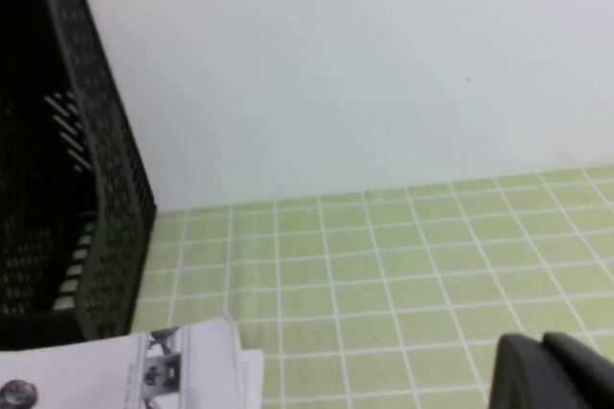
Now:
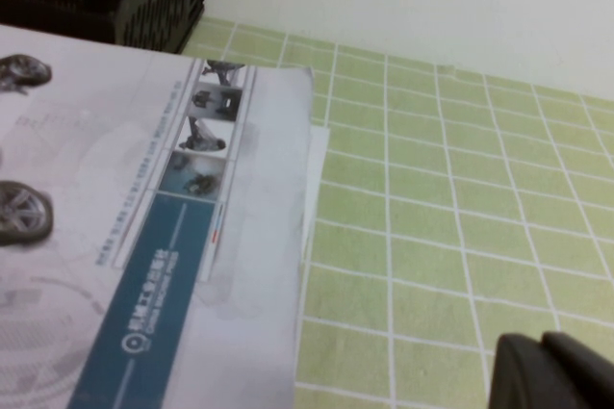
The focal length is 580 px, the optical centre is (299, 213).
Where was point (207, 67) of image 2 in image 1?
[151, 340]
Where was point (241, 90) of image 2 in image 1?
[180, 355]
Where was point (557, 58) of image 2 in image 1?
[463, 158]
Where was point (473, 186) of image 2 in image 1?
[411, 314]
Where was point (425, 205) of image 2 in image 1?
[373, 349]
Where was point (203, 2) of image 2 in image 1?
[154, 203]
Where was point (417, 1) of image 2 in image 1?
[329, 151]
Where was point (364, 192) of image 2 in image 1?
[319, 353]
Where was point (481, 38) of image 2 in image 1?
[393, 162]
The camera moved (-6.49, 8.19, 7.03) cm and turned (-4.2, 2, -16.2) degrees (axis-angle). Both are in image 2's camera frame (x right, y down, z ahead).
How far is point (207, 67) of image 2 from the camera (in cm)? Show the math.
In image 1: (151, 340)
Lens distortion: small
Without the rotation = (151, 340) rotated by (4.2, -2, 16.2) degrees = (107, 249)
Parallax in y = 249 - 67 = 182 px
Pixels from centre = 249 - 213 = 36 px
Depth = (focal length * move down - pixels from centre * move ahead) / parallax = (580 * 8.19 - 36 * 7.03) / 182 = (4750.2 - 253.08) / 182 = 4497.12 / 182 = 24.7 cm
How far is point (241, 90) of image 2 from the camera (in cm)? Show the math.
In image 1: (180, 355)
Lens distortion: small
Without the rotation = (180, 355) rotated by (4.2, -2, 16.2) degrees = (132, 271)
Parallax in y = 271 - 90 = 181 px
Pixels from centre = 271 - 213 = 58 px
Depth = (focal length * move down - pixels from centre * move ahead) / parallax = (580 * 8.19 - 58 * 7.03) / 181 = (4750.2 - 407.74) / 181 = 4342.46 / 181 = 24.0 cm
